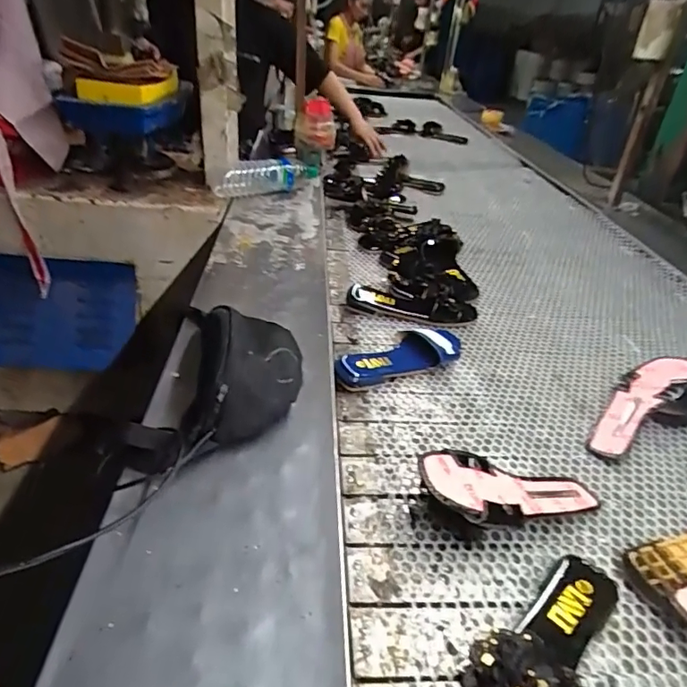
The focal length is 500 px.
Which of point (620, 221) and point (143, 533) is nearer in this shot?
point (143, 533)

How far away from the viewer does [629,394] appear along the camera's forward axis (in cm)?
75.6

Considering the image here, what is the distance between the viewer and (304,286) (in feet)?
3.173

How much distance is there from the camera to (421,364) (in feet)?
2.690

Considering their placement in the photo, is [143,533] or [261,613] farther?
[143,533]

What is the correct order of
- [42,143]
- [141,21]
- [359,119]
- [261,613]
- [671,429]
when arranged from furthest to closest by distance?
[359,119] → [141,21] → [42,143] → [671,429] → [261,613]

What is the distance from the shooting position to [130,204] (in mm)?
1299

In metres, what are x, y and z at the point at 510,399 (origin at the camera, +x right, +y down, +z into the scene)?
(0.260, 0.087, 0.780)

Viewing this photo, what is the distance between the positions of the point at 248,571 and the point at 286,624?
64 millimetres

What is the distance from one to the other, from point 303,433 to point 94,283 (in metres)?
1.027

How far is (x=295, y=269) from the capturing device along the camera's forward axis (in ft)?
3.409

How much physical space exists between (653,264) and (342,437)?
102.2 centimetres

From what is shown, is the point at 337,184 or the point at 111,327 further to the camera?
the point at 337,184

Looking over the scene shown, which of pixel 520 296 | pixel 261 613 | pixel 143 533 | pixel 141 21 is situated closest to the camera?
pixel 261 613

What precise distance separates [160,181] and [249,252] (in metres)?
0.528

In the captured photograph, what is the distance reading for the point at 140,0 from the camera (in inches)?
59.64

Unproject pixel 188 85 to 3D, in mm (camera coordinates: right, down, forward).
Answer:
(-499, -830, 1610)

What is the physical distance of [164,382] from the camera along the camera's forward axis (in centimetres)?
73.5

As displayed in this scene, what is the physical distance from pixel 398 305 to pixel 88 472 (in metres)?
1.083

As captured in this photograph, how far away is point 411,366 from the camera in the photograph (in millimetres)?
817

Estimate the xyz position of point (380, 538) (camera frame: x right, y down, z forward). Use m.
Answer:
(0.041, 0.218, 0.560)

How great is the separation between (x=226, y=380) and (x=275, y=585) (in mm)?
246

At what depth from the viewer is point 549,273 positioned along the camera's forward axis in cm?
121.3
